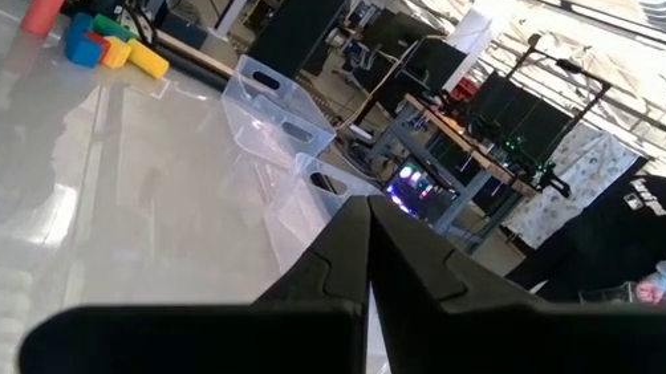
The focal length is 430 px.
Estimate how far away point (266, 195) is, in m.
0.53
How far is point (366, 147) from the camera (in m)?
4.42
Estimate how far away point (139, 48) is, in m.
0.61
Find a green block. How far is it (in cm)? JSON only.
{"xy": [105, 27], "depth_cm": 56.5}
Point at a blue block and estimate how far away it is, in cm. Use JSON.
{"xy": [81, 49], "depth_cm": 51.5}
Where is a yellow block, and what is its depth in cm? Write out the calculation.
Location: (143, 57)
Endpoints: (132, 49), (164, 72)
Span in the image = sqrt((164 - 132)**2 + (72 - 49)**2) = 39 px
Physical span ~ 5.3 cm
Depth = focal length * physical span / span in the image = 430 * 5.3 / 39 = 58.4 cm
